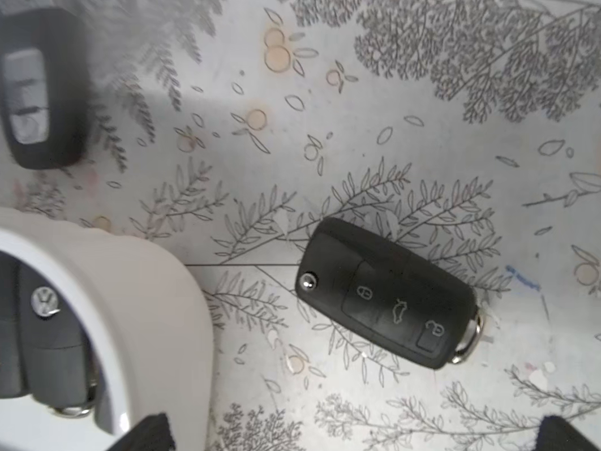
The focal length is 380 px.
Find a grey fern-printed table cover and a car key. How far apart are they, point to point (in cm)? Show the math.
Grey fern-printed table cover: pixel (578, 82), depth ≈ 13.3 cm
Car key: pixel (408, 306), depth ≈ 13.4 cm
Difference in the image plane ≈ 9.4 cm
Depth difference = 13.4 - 13.3 = 0.1 cm
Straight-line distance = √(difference in the image plane² + depth difference²) = √(9.4² + 0.1²) = 9.4 cm
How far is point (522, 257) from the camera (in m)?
0.141
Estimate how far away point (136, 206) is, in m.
0.171
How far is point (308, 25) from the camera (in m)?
0.151
